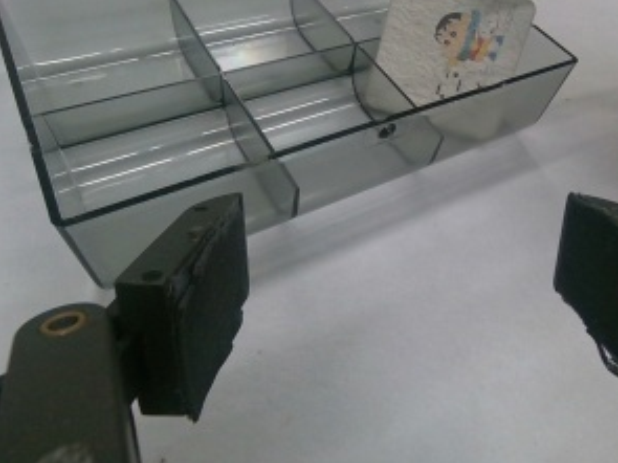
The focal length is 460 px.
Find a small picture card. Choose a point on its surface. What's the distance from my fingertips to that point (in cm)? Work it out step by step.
Where the fingertips would meet: pixel (396, 224), depth ≈ 11.2 cm
Small picture card: pixel (459, 24), depth ≈ 18.6 cm
Forward = object depth - fingertip depth = 18.6 - 11.2 = 7.4 cm
Right of the fingertips ≈ 3.2 cm
Down from the fingertips ≈ -8.1 cm
Distance = √(forward² + right² + down²) = √(7.4² + 3.2² + (-8.1)²) = 11.4 cm
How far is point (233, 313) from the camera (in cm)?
8.2
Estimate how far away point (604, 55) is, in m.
0.268
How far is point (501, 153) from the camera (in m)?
0.203
